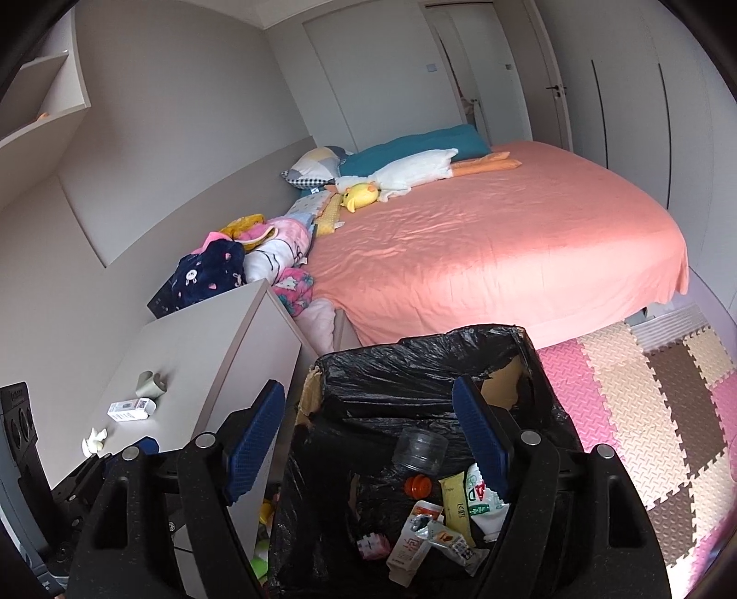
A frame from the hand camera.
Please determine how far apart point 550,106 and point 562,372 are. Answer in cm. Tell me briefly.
~240.6 cm

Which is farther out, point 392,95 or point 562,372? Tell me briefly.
Probably point 392,95.

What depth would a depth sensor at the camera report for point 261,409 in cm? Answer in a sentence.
It's roughly 9.3 cm from the lens.

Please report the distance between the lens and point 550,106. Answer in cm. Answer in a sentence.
Its depth is about 166.0 cm.

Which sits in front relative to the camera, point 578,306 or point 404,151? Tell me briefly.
Point 578,306.

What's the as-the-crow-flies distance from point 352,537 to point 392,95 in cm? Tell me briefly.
Looks like 313.9 cm.

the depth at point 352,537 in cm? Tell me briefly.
35.3 cm.

